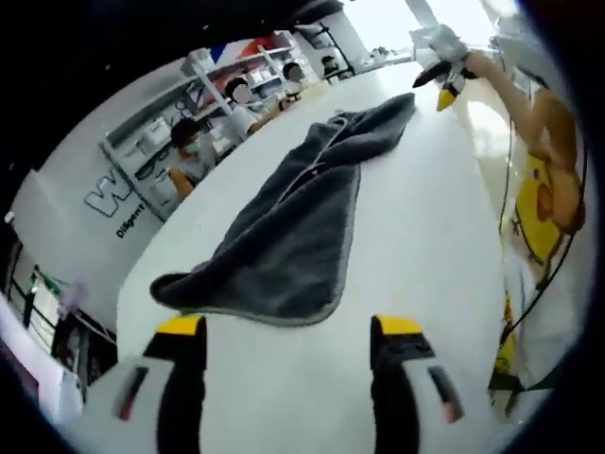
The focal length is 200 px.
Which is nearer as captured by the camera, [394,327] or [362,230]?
[394,327]

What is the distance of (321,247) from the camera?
21.4cm

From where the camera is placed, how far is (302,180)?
308 mm

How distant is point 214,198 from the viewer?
633 mm

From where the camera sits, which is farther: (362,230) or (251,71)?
(251,71)

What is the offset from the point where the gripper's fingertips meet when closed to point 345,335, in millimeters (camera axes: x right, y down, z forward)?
(43, 39, 20)

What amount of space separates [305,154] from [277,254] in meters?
0.185

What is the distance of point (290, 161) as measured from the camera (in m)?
0.330

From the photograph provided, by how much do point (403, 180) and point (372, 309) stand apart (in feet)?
0.571

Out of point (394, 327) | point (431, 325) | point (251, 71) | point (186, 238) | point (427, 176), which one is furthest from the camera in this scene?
point (251, 71)

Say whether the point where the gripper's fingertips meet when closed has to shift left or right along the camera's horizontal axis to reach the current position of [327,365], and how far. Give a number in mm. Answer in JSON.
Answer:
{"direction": "right", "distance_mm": 27}

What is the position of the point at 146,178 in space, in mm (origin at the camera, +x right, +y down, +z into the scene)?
(-2189, -709, 2214)

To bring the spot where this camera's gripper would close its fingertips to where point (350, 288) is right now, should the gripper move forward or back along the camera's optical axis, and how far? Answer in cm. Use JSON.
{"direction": "forward", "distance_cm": 5.1}

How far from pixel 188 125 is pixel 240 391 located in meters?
1.731

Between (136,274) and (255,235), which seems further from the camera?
(136,274)

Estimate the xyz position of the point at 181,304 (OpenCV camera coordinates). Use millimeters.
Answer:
(-184, 121, 260)

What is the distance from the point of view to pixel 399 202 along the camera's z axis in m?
0.211

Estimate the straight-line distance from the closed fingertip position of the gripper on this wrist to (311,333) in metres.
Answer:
0.060

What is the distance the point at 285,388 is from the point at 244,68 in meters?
4.769

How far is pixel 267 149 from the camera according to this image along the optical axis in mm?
707

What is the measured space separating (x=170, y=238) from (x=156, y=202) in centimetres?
188.6

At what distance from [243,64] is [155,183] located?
9.884 feet

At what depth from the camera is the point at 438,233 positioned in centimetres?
15.8

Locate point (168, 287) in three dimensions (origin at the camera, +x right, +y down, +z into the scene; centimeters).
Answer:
(-20.1, 9.4, 25.5)

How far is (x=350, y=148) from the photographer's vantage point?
0.998ft

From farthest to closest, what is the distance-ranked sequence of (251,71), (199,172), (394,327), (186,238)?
(251,71) > (199,172) > (186,238) > (394,327)

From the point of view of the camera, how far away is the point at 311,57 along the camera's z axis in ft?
13.110
